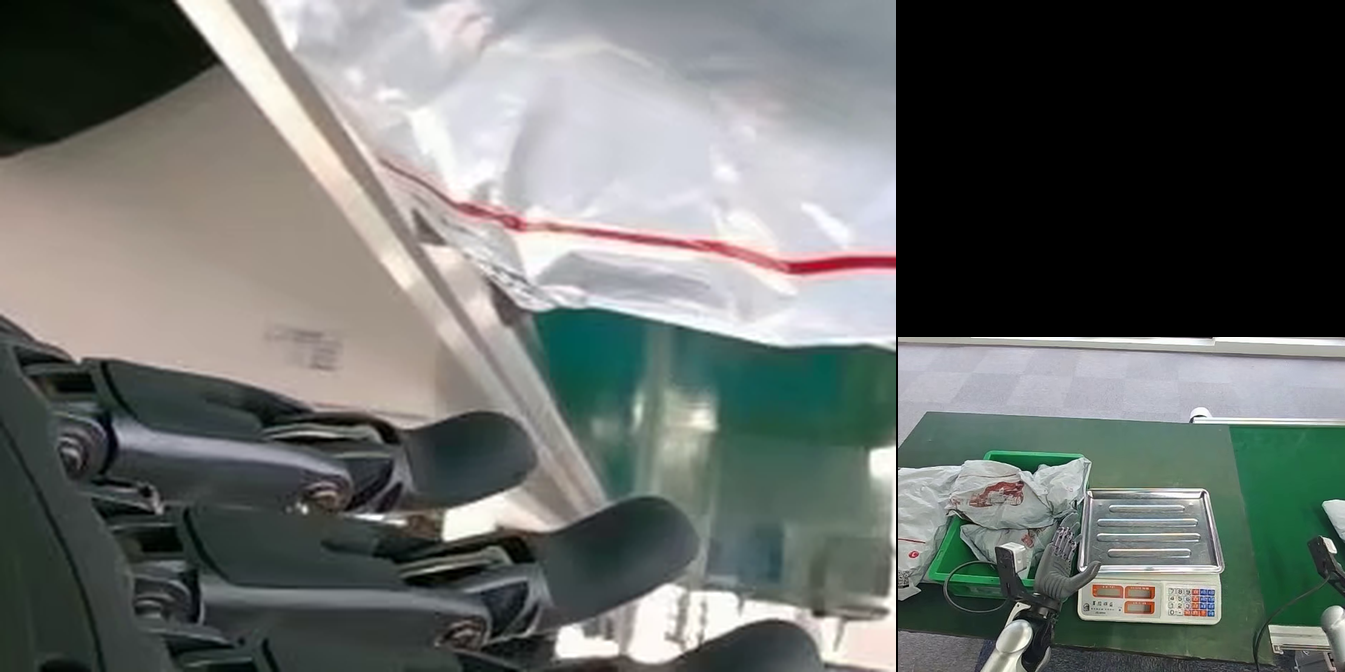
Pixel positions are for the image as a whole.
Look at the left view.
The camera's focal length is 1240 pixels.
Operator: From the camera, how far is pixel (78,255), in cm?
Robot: Close to 104.3 cm.
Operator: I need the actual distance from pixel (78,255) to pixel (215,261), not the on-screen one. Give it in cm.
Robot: Roughly 11.6 cm.
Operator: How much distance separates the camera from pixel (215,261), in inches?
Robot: 40.1 in from the camera.
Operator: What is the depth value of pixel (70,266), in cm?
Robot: Pixel (70,266) sits about 104.2 cm away.
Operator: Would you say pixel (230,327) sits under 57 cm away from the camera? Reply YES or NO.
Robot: NO
